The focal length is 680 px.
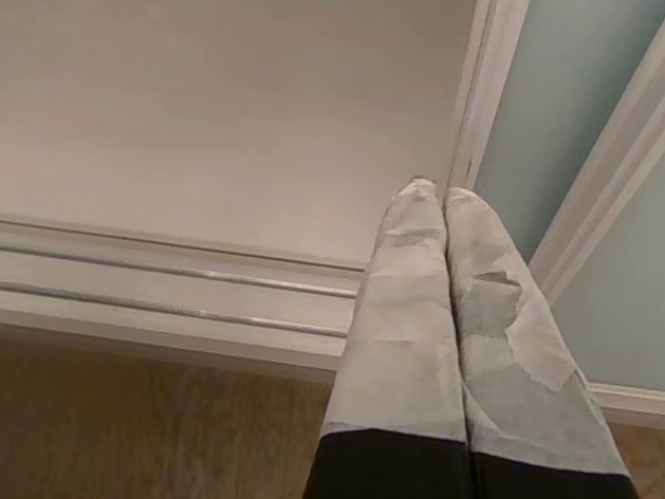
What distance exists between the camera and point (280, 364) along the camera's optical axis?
0.740 m

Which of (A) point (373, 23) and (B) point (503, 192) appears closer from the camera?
(B) point (503, 192)

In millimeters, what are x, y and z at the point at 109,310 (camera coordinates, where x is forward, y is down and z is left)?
(709, 62, 227)

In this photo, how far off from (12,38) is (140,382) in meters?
0.447

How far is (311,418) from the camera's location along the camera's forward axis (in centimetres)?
73.3

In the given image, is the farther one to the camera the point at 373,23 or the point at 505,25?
the point at 373,23

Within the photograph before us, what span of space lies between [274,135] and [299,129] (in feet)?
0.098

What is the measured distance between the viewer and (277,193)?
0.749m

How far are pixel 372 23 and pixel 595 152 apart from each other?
56.9 centimetres

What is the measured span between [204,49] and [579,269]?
0.578 meters

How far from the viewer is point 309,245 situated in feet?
2.383

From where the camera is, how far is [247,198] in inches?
29.50

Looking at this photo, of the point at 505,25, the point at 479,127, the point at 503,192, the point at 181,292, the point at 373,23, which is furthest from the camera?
the point at 373,23

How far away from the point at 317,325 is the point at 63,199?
0.310 meters

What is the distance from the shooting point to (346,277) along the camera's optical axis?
2.343 feet

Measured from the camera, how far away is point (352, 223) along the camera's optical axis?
2.408 ft

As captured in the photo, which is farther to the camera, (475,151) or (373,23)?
(373,23)

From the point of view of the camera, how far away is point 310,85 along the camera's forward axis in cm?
80.6

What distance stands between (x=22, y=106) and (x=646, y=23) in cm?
71.9

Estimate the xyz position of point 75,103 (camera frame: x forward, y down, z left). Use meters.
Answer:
(0.800, -0.169, 0.296)

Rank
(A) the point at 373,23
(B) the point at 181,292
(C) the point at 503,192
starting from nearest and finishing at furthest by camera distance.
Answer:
(C) the point at 503,192, (B) the point at 181,292, (A) the point at 373,23

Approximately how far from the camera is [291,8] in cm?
85.2

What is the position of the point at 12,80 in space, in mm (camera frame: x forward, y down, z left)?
(813, -198, 374)
